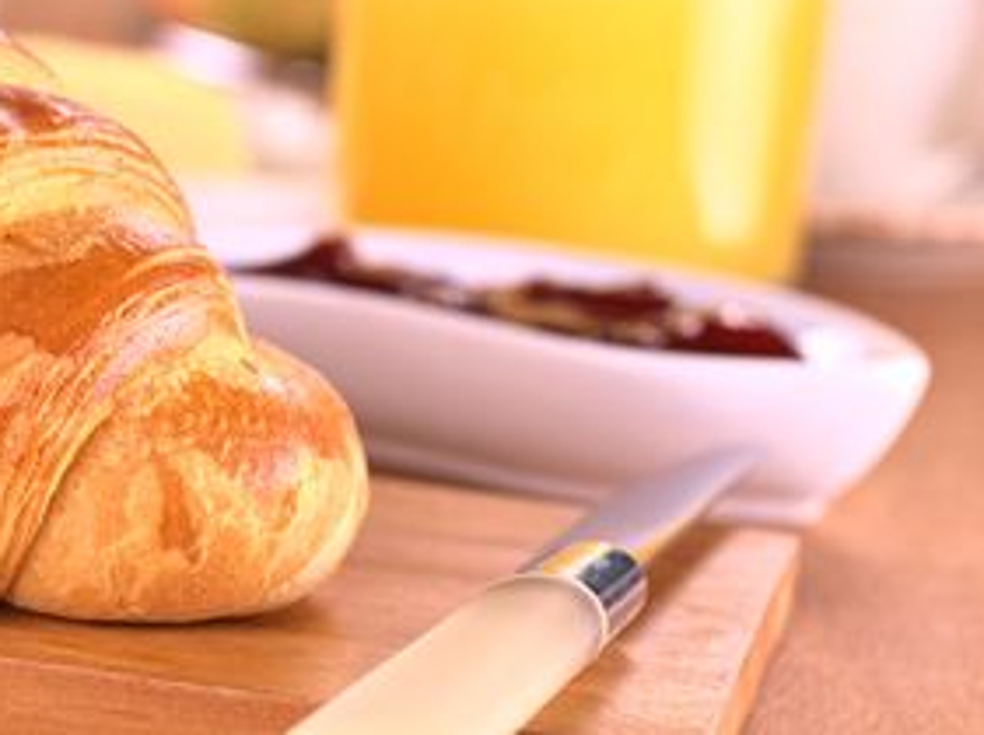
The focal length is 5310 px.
the red jam tip-to-tip length (m): 0.083
